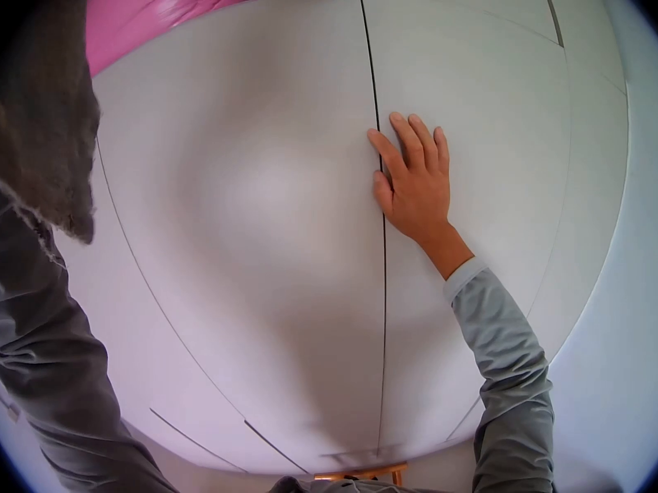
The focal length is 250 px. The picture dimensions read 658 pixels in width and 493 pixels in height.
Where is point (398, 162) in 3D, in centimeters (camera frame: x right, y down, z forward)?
(8.5, -10.3, 29.1)

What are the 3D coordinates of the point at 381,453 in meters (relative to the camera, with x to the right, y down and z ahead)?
(0.262, 1.067, 0.960)

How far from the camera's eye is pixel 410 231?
1.093 ft

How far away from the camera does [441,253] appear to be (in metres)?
0.315

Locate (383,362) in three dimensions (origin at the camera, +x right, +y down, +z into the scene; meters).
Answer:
(0.124, 0.265, 0.528)

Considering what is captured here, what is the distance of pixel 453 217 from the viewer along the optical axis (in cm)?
33.8

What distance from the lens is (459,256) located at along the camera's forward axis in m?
0.305

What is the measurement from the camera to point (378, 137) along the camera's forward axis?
291 millimetres

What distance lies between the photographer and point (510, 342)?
0.227 meters

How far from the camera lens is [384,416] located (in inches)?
27.13

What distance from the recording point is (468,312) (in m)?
0.275

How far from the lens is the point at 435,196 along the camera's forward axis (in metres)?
0.310
